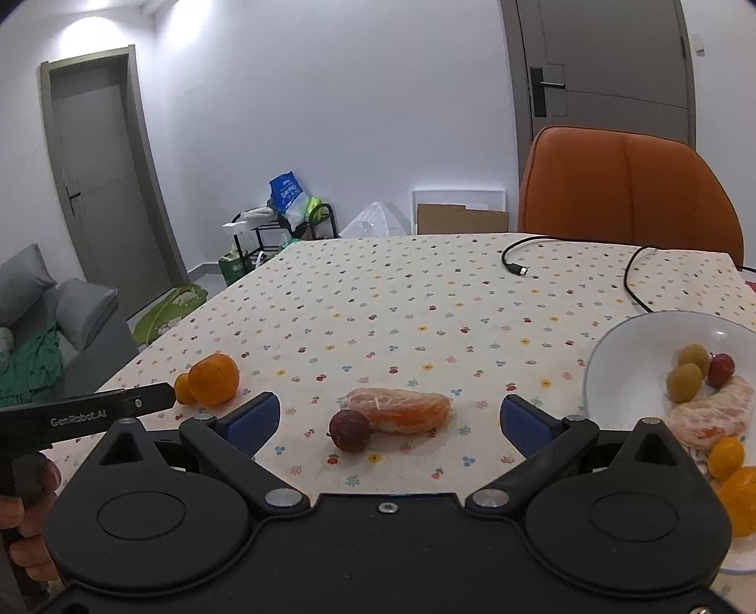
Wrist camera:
Input: I'd like to know the width of the small dark brown fruit at pixel <350, 431>.
(1) 86 millimetres (2) 26 millimetres (3) 47 millimetres
Output: 2
Input: What is the true 3D distance from the white plate at pixel <631, 361> to the small dark brown fruit at pixel <350, 431>?
(1) 273 millimetres (2) 188 millimetres
Output: 2
Input: How far back from the lens is the small dark brown fruit at pixel <350, 431>?
(1) 766 millimetres (2) 100 millimetres (3) 197 millimetres (4) 388 millimetres
Output: 3
